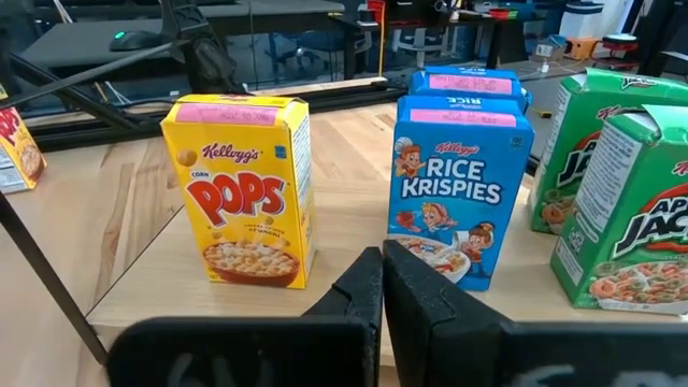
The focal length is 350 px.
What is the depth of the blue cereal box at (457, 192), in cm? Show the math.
Real size ≈ 6.9 cm
Edge pixels: (390, 187), (515, 197)
Size in the image = √((515 − 390)² + (197 − 187)²) = 125 px
Distance = focal length × real size ÷ size in the image = 350 × 6.9 ÷ 125 = 19.3 cm
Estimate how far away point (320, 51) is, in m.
3.621
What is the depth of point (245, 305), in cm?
22.9
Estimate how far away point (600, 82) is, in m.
0.233
